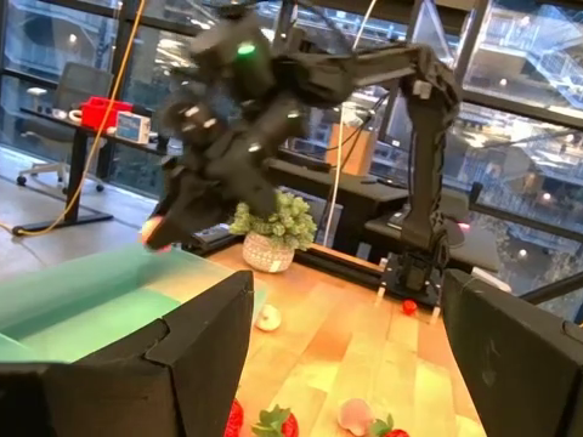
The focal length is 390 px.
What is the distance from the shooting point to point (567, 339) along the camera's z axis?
0.064 metres

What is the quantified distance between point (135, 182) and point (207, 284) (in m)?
3.566

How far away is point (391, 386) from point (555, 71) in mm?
3110

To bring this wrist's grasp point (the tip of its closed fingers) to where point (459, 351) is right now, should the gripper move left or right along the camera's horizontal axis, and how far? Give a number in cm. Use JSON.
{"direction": "right", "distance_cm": 2.5}

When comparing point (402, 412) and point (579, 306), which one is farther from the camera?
point (579, 306)

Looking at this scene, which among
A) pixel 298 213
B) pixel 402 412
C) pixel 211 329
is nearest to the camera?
pixel 211 329

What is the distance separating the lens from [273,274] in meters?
0.711

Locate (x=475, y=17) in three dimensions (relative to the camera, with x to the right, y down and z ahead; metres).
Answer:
(1.351, -1.477, 2.819)

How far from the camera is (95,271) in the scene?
46.3cm

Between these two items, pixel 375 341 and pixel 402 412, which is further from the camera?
pixel 375 341

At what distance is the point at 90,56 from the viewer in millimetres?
3747

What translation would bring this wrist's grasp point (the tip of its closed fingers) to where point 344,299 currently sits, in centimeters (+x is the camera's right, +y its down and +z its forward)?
(7.7, 12.1, 57.6)

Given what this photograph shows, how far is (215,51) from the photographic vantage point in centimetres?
36.0

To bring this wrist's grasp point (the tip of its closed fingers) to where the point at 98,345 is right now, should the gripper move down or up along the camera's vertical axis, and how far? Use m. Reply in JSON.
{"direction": "down", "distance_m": 0.108}

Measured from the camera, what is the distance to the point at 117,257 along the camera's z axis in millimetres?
490

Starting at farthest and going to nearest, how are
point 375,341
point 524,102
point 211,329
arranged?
point 524,102, point 375,341, point 211,329

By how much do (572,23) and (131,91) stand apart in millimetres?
3588

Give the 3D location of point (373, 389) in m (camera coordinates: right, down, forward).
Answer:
(0.094, 0.196, 0.445)

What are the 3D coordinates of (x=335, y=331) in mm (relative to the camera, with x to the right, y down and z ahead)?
(63, 162, 557)

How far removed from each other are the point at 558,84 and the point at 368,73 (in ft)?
9.720

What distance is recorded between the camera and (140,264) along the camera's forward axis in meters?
0.526

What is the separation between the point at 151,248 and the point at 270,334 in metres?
0.212

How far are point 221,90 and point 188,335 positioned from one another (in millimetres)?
341

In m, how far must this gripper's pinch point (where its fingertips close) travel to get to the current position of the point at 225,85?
0.315

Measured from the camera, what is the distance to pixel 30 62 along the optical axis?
12.989 feet

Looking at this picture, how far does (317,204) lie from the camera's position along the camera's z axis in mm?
1175

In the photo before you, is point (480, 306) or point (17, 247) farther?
point (17, 247)
